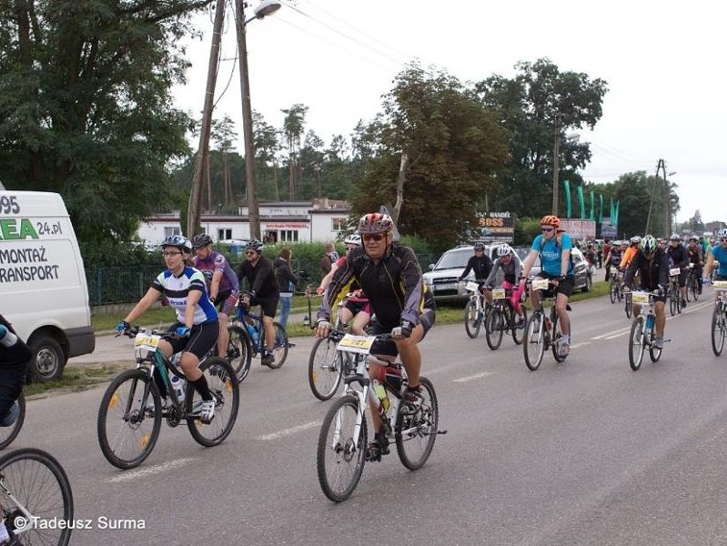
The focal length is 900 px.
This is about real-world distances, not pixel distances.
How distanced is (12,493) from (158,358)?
8.53 ft

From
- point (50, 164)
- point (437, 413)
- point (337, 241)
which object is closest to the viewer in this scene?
point (437, 413)

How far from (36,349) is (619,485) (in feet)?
24.7

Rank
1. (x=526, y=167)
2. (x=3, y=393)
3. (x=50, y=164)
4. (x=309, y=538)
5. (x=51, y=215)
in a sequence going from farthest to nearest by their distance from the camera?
(x=526, y=167) → (x=50, y=164) → (x=51, y=215) → (x=309, y=538) → (x=3, y=393)

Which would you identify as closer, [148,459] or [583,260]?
[148,459]

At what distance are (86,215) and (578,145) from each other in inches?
2474

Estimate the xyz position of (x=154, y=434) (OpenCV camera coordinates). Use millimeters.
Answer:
(-1626, 1250, 7025)

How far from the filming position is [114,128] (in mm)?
25041

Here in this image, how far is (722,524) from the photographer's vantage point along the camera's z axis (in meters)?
5.39

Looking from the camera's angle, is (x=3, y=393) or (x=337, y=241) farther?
(x=337, y=241)

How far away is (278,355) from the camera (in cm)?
1303

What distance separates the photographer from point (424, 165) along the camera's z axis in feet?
117

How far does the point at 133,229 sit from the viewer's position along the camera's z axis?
26.1m

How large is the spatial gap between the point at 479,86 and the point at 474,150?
40.9 m

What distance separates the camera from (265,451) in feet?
24.4

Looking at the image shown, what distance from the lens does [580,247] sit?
5773 centimetres

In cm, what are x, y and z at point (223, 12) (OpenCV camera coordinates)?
(-322, -598, 2074)

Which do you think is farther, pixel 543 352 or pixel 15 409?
pixel 543 352

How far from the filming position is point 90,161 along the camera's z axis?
24262mm

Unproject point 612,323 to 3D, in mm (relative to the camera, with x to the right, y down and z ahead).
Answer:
(5505, 1116, 19952)

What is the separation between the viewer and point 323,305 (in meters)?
6.34

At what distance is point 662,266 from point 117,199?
1684 cm

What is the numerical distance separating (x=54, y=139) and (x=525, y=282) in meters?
15.7
